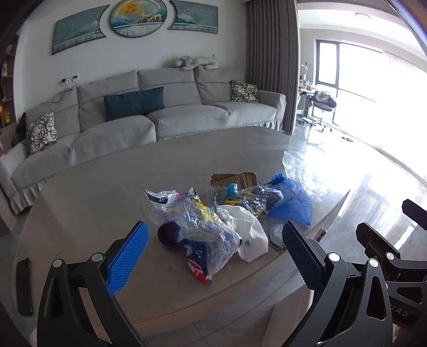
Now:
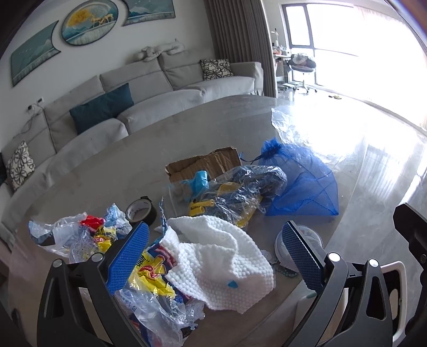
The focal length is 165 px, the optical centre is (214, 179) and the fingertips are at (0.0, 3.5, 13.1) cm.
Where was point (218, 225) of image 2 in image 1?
[245, 211]
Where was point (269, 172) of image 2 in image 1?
[274, 192]
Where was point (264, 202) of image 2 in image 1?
[267, 208]
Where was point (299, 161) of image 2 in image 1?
[293, 190]
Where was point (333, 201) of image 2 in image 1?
[308, 217]
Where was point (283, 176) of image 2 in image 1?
[281, 196]
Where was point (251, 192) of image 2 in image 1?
[262, 201]
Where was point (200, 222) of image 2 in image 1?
[236, 208]
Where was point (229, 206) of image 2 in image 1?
[250, 205]
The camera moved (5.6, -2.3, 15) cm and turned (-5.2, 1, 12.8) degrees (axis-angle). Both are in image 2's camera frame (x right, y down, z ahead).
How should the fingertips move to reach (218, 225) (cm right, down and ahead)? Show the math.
In image 1: (245, 211)
Lens distortion: small
With the camera's turn undone = (245, 211) rotated by (5.2, -1, -12.8) degrees = (246, 189)
Shift in y = 189 − 225 = -36 px
Pixels from centre = 189 − 179 = 10 px
Depth = (focal length × move down − pixels from centre × move ahead) / shift = (165 × (-2.3) − 10 × 15) / (-36) = (-379.5 − 150) / (-36) = -529.5 / (-36) = 14.7 cm
Right of the camera = (x − centre x) × depth / focal length = (218 − 214) × 14.7 / 165 = 0.4 cm
Down from the camera = (y − centre y) × depth / focal length = (225 − 179) × 14.7 / 165 = 4.1 cm
Offset = (right, down, depth) − fingertips = (0.4, 4.1, 14.7) − (0.0, 3.5, 13.1) = (0.4, 0.6, 1.6) cm
Between the fingers? maybe
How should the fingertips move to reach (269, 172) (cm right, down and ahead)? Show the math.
In image 1: (274, 192)
Lens distortion: small
With the camera's turn undone = (274, 192) rotated by (5.2, -1, -12.8) degrees = (271, 164)
Shift in y = 164 − 172 = -8 px, too small to triangulate
Estimated depth ≈ 20.4 cm
Right of the camera ≈ 7.1 cm
Down from the camera ≈ -0.9 cm
Offset = (right, down, depth) − fingertips = (7.1, -0.9, 20.4) − (0.0, 3.5, 13.1) = (7.1, -4.4, 7.3) cm
Between the fingers? no
